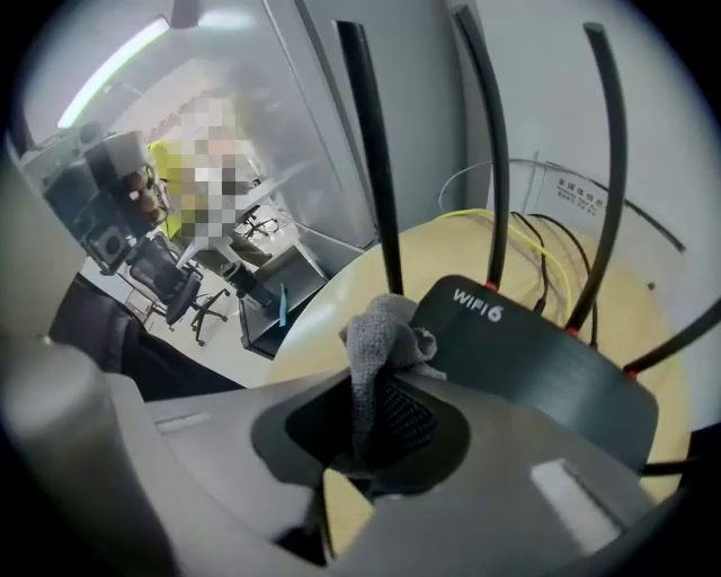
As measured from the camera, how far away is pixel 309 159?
225 mm

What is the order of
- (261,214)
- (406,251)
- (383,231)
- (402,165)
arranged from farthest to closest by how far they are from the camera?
(261,214) > (402,165) > (406,251) > (383,231)

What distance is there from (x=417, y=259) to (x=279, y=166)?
36.2cm

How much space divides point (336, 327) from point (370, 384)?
0.102m

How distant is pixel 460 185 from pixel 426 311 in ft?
1.961

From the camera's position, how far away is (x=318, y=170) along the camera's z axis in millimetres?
232

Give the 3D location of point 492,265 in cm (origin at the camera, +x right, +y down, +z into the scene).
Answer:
(10.4, -1.6, 11.5)

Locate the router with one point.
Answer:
(541,360)

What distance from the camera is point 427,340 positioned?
112mm

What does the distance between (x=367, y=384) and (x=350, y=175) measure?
262mm

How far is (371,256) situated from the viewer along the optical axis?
0.244 metres

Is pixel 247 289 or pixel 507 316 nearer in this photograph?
pixel 507 316

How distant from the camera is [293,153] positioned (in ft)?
0.795

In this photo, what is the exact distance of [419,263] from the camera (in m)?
0.214

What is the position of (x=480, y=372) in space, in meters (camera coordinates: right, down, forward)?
(0.075, 0.055, 0.088)

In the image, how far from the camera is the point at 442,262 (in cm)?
20.6

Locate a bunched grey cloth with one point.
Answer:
[384,334]

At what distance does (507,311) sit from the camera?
0.103 meters

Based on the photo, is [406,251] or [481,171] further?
[481,171]
